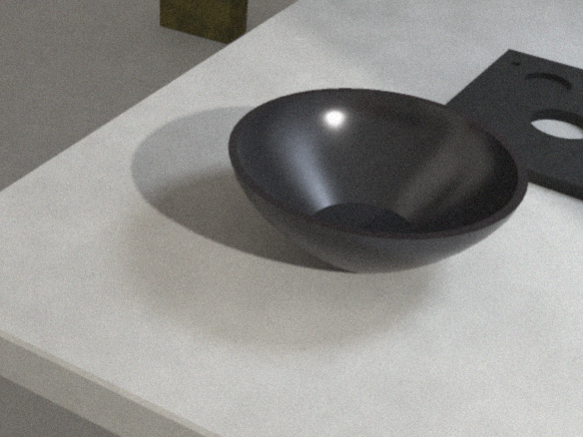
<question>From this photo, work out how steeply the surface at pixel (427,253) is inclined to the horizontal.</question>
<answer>around 60°</answer>
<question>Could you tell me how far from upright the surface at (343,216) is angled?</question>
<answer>around 90°</answer>
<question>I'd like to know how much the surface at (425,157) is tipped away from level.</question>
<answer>around 50°</answer>
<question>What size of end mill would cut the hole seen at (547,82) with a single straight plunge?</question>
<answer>around 3.4cm</answer>
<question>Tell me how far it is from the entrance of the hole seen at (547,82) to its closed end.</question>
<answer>around 0.5cm</answer>
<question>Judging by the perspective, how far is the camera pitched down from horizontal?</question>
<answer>around 34°</answer>
